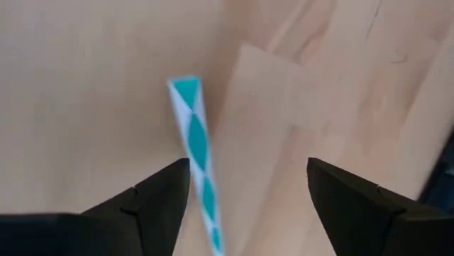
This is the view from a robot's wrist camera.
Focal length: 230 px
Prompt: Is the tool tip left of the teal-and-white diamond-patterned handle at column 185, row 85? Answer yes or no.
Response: no

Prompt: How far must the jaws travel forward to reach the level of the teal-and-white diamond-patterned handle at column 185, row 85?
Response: 1.9 centimeters forward.

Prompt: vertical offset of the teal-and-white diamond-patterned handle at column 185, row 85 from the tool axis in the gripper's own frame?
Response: 3.7 centimeters up.

